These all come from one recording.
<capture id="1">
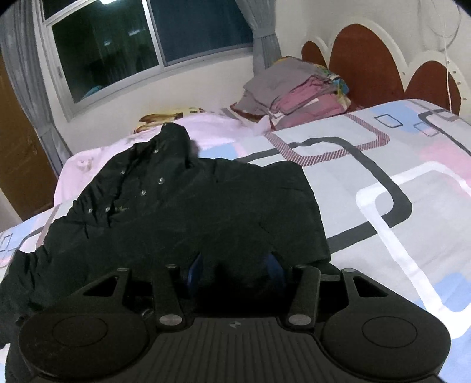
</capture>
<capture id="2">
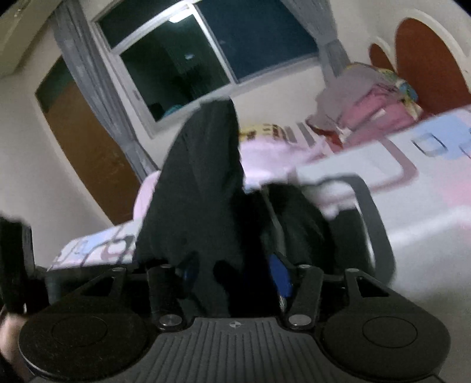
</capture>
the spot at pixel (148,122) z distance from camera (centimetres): 179
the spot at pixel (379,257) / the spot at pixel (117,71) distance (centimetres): 221
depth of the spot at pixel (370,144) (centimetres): 40
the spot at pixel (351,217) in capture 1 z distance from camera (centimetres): 25
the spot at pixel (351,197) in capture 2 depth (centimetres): 32
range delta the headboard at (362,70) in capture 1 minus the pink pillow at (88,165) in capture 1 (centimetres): 13
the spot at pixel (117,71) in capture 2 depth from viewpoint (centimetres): 153
